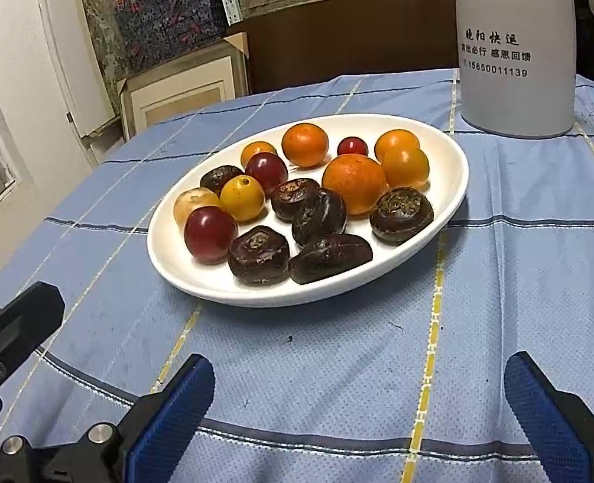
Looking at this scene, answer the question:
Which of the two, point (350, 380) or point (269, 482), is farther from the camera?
point (350, 380)

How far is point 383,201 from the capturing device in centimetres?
22.8

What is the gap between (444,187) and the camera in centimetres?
24.8

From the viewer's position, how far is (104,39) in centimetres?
127.4

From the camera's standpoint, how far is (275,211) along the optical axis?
0.929 feet

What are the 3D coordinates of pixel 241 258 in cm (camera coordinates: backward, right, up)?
(-22.8, -3.5, -1.0)

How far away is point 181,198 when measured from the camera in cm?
28.9

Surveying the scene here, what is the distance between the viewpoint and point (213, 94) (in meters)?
1.225

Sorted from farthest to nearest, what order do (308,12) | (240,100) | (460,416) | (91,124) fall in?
(91,124), (308,12), (240,100), (460,416)

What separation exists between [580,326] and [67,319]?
0.399 meters

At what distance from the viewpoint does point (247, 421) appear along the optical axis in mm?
171

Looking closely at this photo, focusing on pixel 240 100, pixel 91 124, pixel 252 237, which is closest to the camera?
pixel 252 237

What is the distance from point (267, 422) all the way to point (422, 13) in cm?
114.2

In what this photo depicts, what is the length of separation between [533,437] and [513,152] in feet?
0.981

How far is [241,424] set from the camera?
0.561ft

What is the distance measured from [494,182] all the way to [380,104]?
0.794ft

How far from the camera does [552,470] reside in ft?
0.198

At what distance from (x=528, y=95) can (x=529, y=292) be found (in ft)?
0.741

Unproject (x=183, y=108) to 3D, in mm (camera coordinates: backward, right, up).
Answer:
(-1291, -450, 505)

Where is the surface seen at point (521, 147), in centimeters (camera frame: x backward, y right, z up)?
(-30.1, 21.6, 9.6)

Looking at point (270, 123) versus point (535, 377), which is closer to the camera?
point (535, 377)

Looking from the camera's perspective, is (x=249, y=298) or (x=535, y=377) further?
(x=249, y=298)

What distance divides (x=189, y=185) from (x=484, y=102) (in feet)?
1.018
